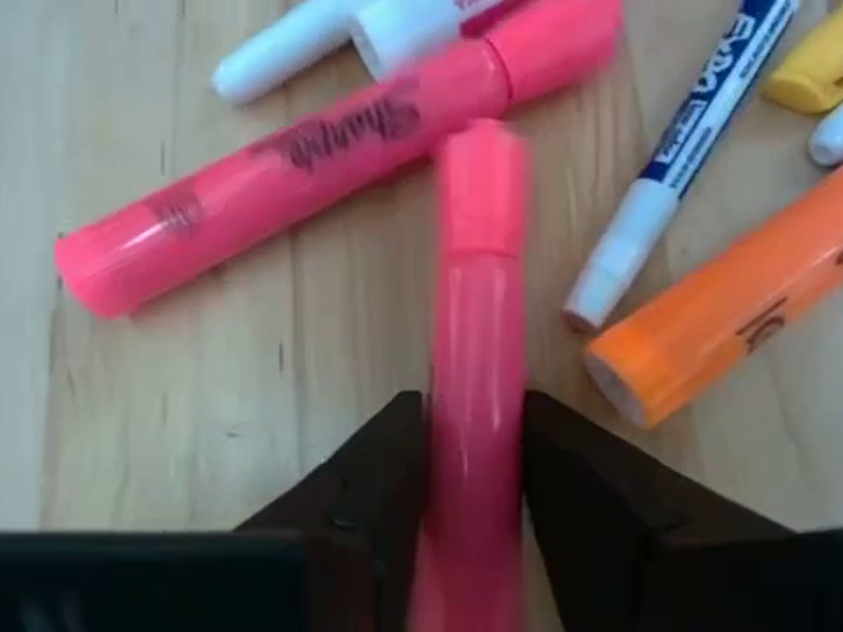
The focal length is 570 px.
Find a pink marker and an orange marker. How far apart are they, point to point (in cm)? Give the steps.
Pink marker: pixel (132, 255), depth: about 10.9 cm
Orange marker: pixel (671, 350), depth: about 9.6 cm
Offset in the image plane: about 10.0 cm
Depth offset = 10.9 - 9.6 = 1.3 cm
Straight-line distance = sqrt(offset in the image plane^2 + depth offset^2) = sqrt(10.0^2 + 1.3^2) = 10.1 cm
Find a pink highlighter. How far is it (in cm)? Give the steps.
Pixel: (468, 552)
Opposite edges: (434, 376), (526, 377)
Apparent size = sqrt((526 - 434)^2 + (377 - 376)^2) = 92 px
Real size: about 1.6 cm
Depth = focal length * real size / apparent size = 570 * 1.6 / 92 = 9.9 cm
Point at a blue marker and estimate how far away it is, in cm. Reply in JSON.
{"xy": [694, 129], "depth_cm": 11.3}
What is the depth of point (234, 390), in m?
0.116
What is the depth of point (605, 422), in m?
0.108
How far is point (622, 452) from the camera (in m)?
0.078
